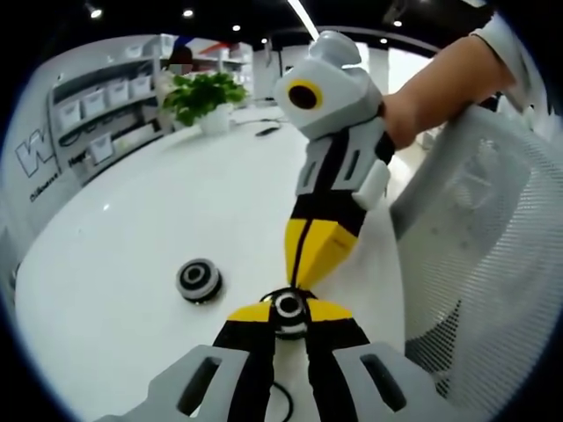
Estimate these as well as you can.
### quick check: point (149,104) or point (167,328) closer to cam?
Point (167,328).

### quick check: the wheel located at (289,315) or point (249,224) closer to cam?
The wheel located at (289,315).

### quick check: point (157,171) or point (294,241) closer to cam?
Point (294,241).

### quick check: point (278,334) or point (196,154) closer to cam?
Point (278,334).

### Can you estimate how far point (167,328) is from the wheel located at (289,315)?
0.11 m.

